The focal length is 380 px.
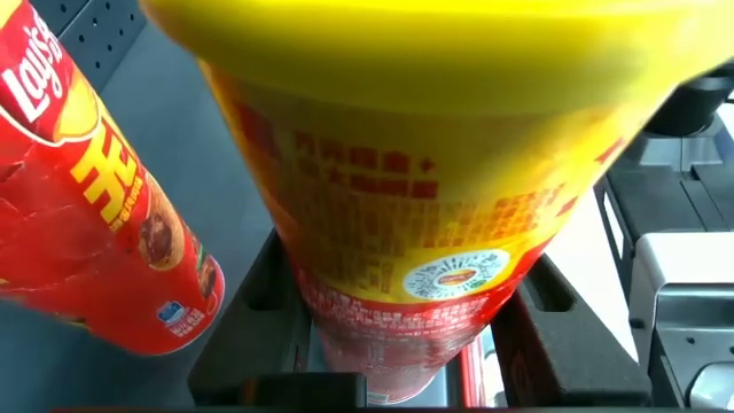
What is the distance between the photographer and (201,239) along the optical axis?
0.811ft

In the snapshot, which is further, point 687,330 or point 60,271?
point 687,330

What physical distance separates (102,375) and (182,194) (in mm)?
123

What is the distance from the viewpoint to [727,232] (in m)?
0.342

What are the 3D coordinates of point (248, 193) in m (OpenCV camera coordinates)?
(-0.084, -0.013, 0.268)

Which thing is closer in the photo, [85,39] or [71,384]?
[71,384]

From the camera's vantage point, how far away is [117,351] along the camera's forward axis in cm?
20.6

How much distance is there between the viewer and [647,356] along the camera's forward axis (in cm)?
34.0

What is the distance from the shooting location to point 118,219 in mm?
130

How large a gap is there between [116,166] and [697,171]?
0.515 metres

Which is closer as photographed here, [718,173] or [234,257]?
[234,257]

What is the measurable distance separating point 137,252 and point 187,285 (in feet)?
0.146

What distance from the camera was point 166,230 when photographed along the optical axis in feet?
0.521

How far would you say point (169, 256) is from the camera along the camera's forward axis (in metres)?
0.162

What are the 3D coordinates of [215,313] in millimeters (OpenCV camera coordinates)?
(-88, 60, 216)

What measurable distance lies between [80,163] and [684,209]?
481 mm

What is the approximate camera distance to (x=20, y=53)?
0.092 meters
